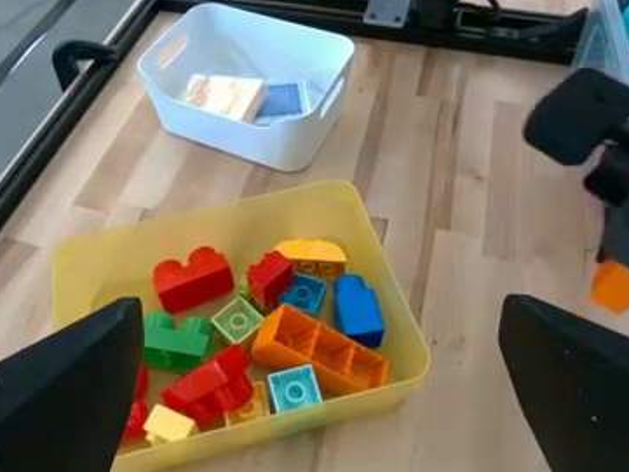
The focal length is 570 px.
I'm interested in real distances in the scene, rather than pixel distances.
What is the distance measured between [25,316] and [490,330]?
1.305 feet

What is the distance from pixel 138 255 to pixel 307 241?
147mm

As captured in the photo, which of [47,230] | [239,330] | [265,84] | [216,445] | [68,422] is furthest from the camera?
[265,84]

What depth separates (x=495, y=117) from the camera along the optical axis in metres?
0.634

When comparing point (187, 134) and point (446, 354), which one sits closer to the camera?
point (446, 354)

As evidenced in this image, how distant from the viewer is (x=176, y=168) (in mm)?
583

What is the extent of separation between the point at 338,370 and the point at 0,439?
37.3 centimetres

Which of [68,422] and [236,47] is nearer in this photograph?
[68,422]

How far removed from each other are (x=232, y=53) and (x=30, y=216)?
11.46 inches

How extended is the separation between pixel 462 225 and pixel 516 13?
346mm

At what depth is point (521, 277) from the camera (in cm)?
51.0

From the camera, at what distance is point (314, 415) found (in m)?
0.397

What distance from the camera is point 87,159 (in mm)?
589

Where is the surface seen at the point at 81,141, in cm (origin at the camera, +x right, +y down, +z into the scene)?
(-26.0, -10.4, 60.5)

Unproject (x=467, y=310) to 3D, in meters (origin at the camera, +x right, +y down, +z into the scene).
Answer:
(0.128, 0.063, 0.490)

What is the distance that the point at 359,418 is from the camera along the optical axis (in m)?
0.434

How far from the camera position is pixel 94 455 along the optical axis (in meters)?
0.083

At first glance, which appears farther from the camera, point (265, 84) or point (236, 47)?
point (236, 47)

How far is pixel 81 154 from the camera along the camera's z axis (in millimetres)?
594

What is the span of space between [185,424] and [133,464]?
43 millimetres

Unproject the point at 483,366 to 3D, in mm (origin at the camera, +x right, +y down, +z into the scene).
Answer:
(133, 103, 460)

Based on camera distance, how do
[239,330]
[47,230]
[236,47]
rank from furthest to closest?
[236,47] → [47,230] → [239,330]

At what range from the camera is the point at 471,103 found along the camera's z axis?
25.49 inches
